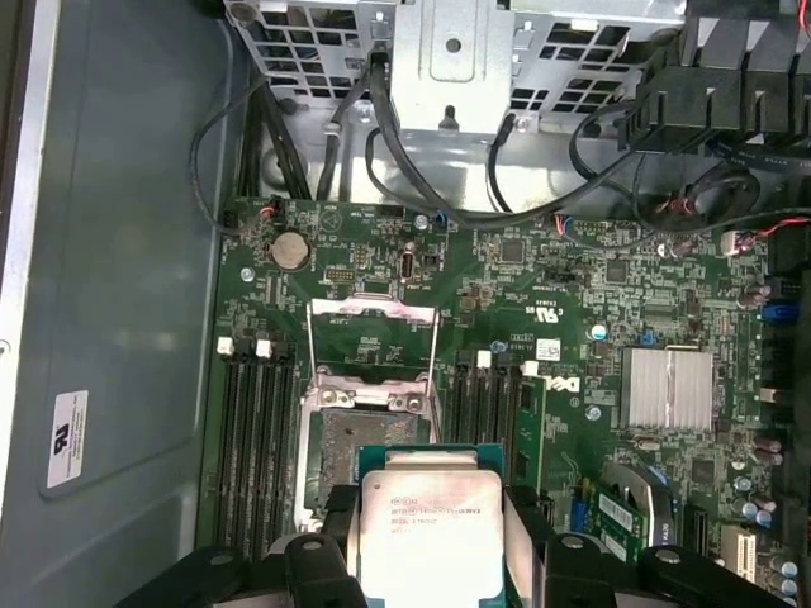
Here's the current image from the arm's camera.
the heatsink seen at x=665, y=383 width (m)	0.047
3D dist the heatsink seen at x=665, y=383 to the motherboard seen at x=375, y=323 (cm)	15.7
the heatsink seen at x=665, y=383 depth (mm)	262
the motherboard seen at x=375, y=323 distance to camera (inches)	10.9
